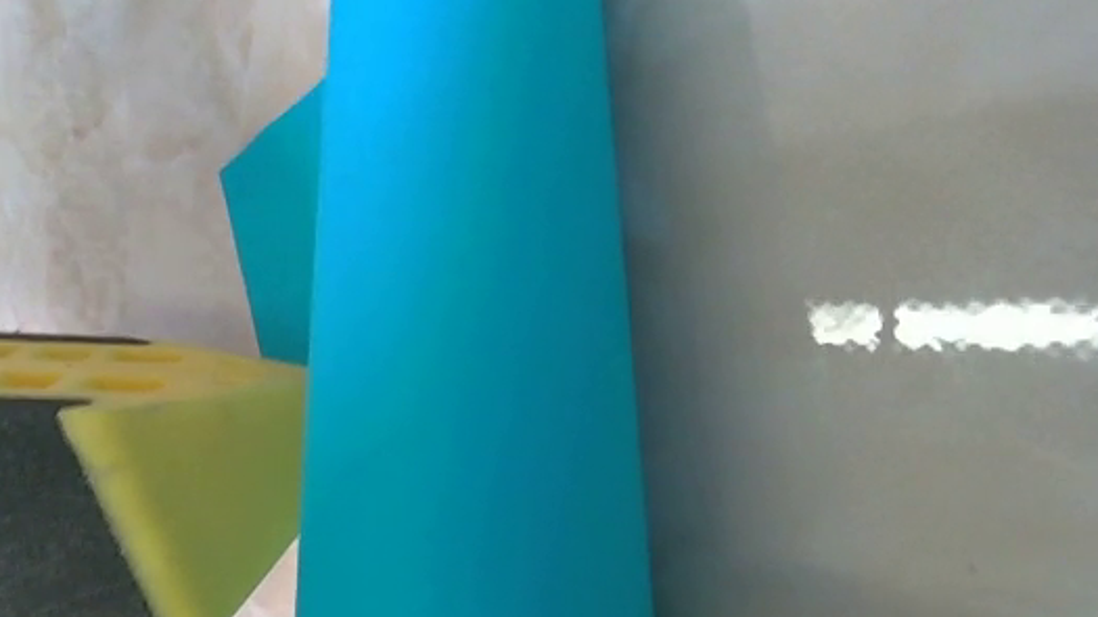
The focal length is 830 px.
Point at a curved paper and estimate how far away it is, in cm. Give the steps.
Pixel: (465, 444)
Edges: (308, 422), (636, 422)
Size in pixels = 636 - 308 = 328 px
True size ≈ 3.0 cm
Distance = focal length · true size / size in pixels = 830 · 3.0 / 328 = 7.6 cm
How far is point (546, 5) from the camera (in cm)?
7.7
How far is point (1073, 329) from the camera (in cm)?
6.1
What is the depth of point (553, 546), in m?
0.070
